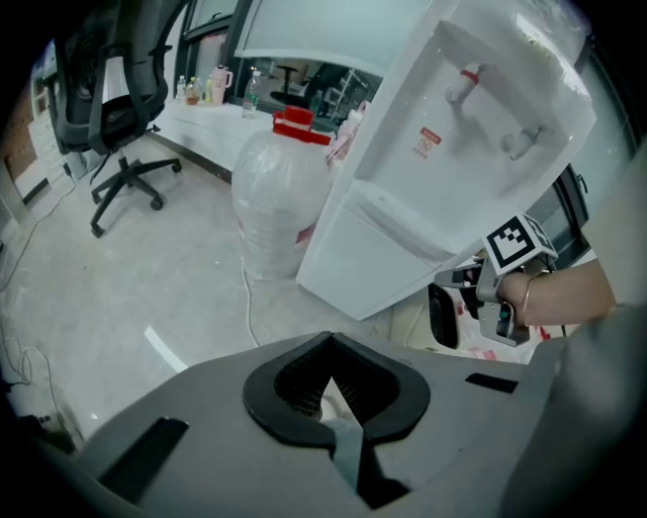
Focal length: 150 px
Which is closest to the camera between point x=396, y=329 and point x=319, y=163?
Answer: point x=319, y=163
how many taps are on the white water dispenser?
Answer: two taps
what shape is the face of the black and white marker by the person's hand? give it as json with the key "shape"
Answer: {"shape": "square"}
The plastic bag at x=278, y=193 is how far from the camera (inches)? Digits only.
Answer: 11.1
Estimate the true distance between point x=312, y=217 and point x=376, y=172. Report lengths in inches. Digits only.
Answer: 7.9
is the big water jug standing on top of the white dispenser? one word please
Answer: no
